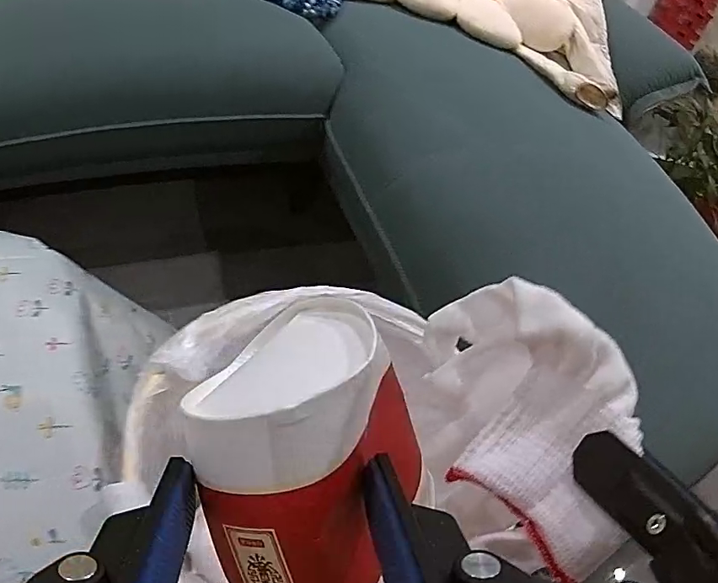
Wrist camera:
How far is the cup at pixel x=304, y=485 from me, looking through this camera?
Around 10.1 cm
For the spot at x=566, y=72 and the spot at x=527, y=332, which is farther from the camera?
The spot at x=566, y=72
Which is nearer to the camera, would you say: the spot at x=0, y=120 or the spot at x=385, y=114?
The spot at x=0, y=120
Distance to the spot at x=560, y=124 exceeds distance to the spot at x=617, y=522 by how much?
Around 71.8 cm
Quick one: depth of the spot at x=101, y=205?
Around 95.1 cm
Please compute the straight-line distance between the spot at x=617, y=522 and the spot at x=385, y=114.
Around 69.9 cm
